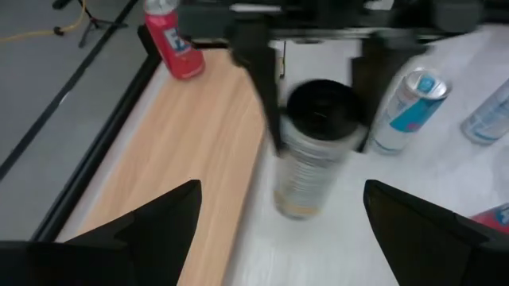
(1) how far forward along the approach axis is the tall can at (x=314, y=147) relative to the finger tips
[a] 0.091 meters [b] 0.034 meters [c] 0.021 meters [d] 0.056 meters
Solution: [d]
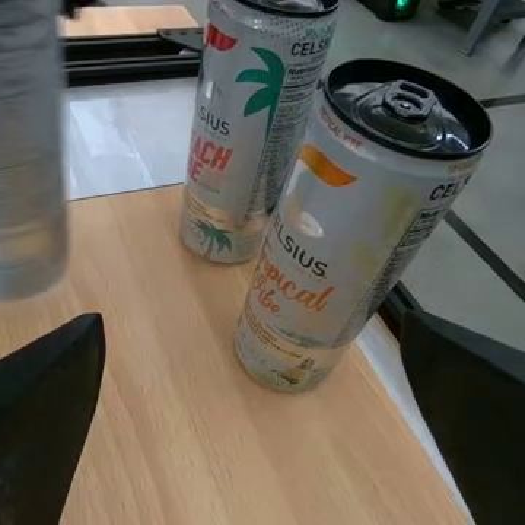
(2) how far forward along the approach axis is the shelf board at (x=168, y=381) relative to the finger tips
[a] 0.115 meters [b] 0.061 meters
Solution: [a]
